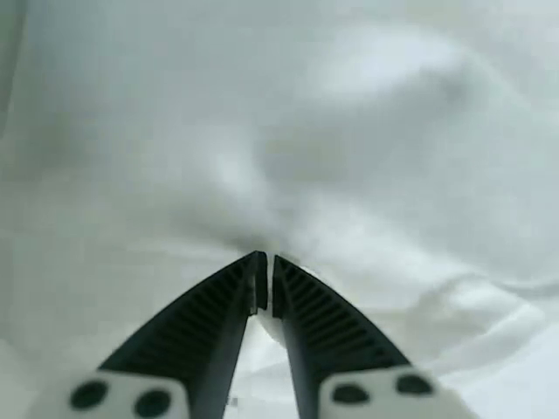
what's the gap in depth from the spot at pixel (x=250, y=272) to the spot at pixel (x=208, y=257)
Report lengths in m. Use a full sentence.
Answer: Relative to the spot at pixel (x=250, y=272), the spot at pixel (x=208, y=257) is further back by 0.029 meters.
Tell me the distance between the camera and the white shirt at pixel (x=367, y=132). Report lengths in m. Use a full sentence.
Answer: The white shirt at pixel (x=367, y=132) lies at roughly 0.123 meters from the camera.
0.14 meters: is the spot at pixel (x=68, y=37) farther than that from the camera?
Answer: no
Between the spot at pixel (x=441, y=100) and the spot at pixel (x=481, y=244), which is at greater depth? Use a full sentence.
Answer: Of the two, the spot at pixel (x=441, y=100) and the spot at pixel (x=481, y=244), the farther is the spot at pixel (x=481, y=244).
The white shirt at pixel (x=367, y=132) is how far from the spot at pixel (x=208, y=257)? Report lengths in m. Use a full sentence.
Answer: Measured point to point, the spot at pixel (x=208, y=257) and the white shirt at pixel (x=367, y=132) are 0.074 meters apart.
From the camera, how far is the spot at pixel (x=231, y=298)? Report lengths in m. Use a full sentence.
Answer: Seen from the camera, the spot at pixel (x=231, y=298) lies at a depth of 0.109 meters.
